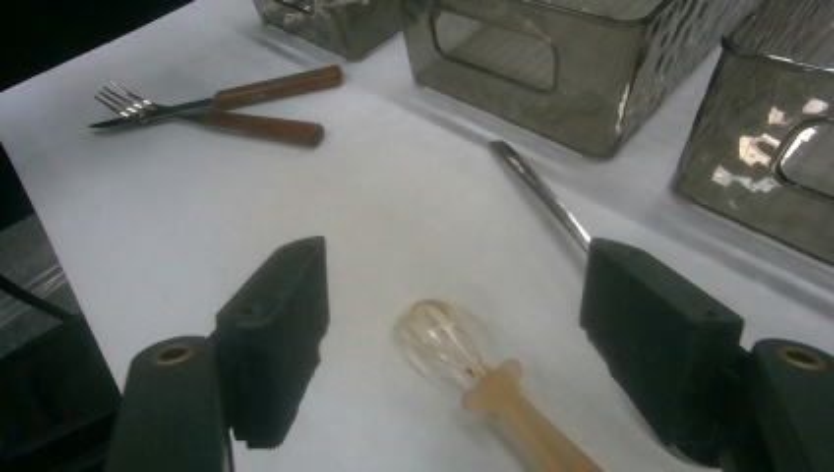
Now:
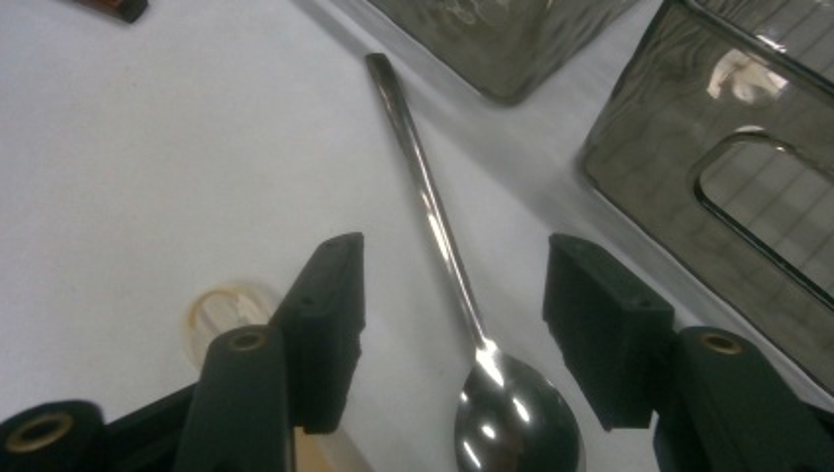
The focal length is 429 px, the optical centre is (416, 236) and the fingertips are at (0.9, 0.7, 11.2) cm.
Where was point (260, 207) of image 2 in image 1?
[433, 250]
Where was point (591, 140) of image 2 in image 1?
[681, 168]
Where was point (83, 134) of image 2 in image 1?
[293, 220]
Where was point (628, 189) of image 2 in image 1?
[723, 198]
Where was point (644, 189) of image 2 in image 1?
[736, 194]
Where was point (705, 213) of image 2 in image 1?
[800, 195]
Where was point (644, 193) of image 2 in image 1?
[737, 197]
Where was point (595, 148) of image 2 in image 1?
[684, 175]
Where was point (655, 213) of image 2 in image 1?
[752, 210]
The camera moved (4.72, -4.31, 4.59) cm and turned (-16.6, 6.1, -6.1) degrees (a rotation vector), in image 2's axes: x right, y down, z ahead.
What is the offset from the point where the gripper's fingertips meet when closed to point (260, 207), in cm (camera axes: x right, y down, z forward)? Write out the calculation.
In image 1: (433, 250)
Lens distortion: small
Without the rotation = (433, 250) rotated by (16.6, -6.1, 6.1) degrees = (392, 123)
Disparity in x = 392 - 260 = 132 px
Pixels from centre = 392 - 416 = -24 px
Depth = (focal length · move right - pixels from centre · move ahead) / disparity = (429 · 4.72 - (-24) · 4.59) / 132 = (2024.88 - (-110.16)) / 132 = 2135.04 / 132 = 16.2 cm
Right of the camera = (x - centre x) · depth / focal length = (260 - 416) · 16.2 / 429 = -5.9 cm
Down from the camera = (y - centre y) · depth / focal length = (207 - 236) · 16.2 / 429 = -1.1 cm
From the fingertips = (right, down, depth) - fingertips = (-5.9, -1.1, 16.2) - (0.9, 0.7, 11.2) = (-6.8, -1.8, 5.0) cm
Between the fingers? no
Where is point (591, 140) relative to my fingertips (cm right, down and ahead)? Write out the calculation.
In image 1: (681, 168)
Lens distortion: small
Without the rotation = (681, 168) rotated by (16.6, -6.1, 6.1) degrees = (652, 67)
Disparity in y = 67 - 140 = -73 px
Pixels from centre = 67 - 236 = -169 px
Depth = (focal length · move down - pixels from centre · move ahead) / disparity = (429 · (-4.31) - (-169) · 4.59) / (-73) = (-1848.99 - (-775.71)) / (-73) = -1073.28 / (-73) = 14.7 cm
Right of the camera = (x - centre x) · depth / focal length = (591 - 416) · 14.7 / 429 = 6.0 cm
Down from the camera = (y - centre y) · depth / focal length = (140 - 236) · 14.7 / 429 = -3.3 cm
From the fingertips = (right, down, depth) - fingertips = (6.0, -3.3, 14.7) - (0.9, 0.7, 11.2) = (5.1, -4.0, 3.5) cm
Between the fingers? no
